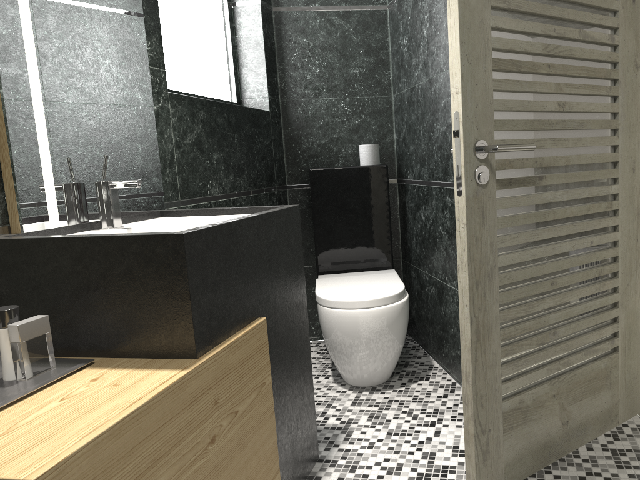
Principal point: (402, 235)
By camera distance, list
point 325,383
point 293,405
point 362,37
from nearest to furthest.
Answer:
1. point 293,405
2. point 325,383
3. point 362,37

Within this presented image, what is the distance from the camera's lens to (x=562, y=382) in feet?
6.98

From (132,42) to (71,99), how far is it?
1.37 ft

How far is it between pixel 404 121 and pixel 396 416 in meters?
1.79

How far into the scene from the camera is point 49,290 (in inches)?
56.4

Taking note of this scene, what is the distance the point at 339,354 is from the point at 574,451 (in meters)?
1.20

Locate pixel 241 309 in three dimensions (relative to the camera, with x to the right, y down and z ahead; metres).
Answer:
(-0.48, 0.22, 1.63)

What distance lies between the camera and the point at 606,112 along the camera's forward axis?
2174 millimetres

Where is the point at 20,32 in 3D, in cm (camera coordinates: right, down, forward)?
(-109, -58, 156)

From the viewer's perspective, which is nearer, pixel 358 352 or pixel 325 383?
pixel 358 352

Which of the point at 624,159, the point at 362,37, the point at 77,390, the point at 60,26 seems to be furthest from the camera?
the point at 362,37

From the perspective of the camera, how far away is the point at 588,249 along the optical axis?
7.21 feet

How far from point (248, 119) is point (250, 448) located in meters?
1.99

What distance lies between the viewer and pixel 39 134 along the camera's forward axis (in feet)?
5.31

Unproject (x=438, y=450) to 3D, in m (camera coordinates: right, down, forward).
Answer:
(0.15, 0.89, 2.27)

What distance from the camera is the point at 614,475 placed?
2.04 meters

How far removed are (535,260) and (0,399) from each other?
161 centimetres

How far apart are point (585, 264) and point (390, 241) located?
1564 mm

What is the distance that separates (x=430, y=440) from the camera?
7.73 ft

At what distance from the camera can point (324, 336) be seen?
2.84m

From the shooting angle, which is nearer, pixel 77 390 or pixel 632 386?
pixel 77 390

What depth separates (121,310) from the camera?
1403mm

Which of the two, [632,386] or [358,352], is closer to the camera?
[632,386]
